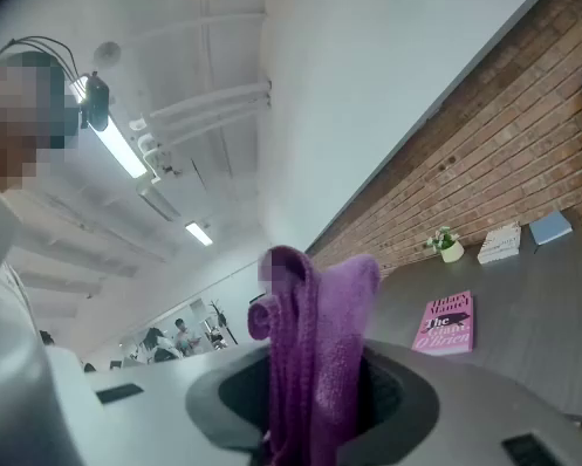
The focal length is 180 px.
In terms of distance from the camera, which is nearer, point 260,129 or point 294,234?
point 260,129

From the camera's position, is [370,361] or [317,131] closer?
[370,361]

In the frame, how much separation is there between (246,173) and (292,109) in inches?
75.56

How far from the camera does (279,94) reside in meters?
1.483

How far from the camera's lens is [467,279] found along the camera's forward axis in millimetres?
470

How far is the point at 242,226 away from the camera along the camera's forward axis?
4895mm

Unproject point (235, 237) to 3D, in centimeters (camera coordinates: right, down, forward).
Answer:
(-150.4, 10.0, 477.8)

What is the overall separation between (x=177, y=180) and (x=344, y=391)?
2.628 m

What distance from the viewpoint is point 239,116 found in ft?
5.539

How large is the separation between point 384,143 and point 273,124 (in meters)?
1.445

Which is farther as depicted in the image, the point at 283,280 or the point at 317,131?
the point at 317,131

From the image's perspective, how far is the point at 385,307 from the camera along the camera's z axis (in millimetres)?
768

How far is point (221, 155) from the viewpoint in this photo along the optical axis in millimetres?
2538

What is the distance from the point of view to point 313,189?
1.740m

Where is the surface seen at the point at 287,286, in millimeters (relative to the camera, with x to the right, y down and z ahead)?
(-2, 25, 82)

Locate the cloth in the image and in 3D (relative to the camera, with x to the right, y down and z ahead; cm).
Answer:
[312, 354], at (0.9, 5.6, 7.0)

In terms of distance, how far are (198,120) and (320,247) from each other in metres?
2.161

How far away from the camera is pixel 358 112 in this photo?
0.879 meters
